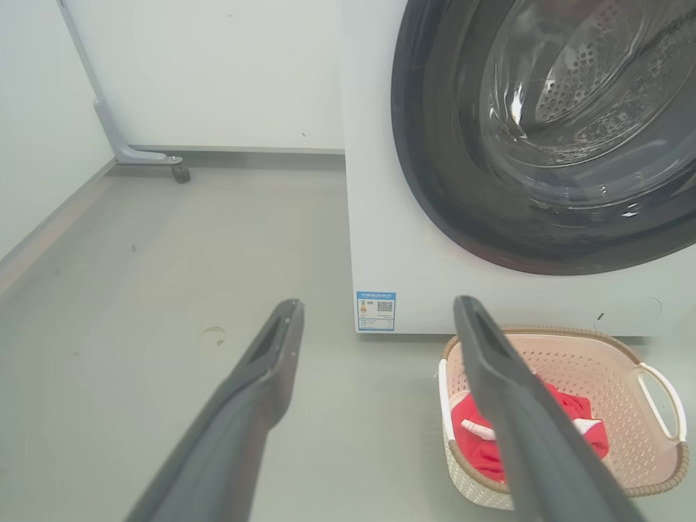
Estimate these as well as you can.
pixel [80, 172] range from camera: 1143 mm
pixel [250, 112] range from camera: 1173 mm
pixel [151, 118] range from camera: 1223 mm
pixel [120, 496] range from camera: 552 mm
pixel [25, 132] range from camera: 948 mm
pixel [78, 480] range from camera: 574 mm
